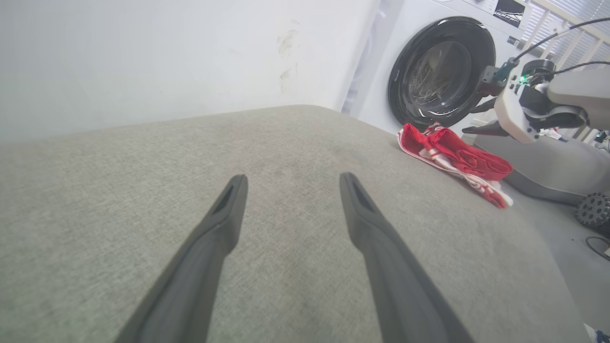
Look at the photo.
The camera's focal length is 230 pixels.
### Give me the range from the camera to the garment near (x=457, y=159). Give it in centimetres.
36.1 cm

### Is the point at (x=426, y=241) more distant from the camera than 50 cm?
No

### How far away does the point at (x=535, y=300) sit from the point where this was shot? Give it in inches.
7.3 in

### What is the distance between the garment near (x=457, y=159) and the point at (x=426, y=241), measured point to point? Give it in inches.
8.5 in

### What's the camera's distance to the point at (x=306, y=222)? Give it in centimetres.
18.2 cm

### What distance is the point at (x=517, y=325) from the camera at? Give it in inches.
6.2 in

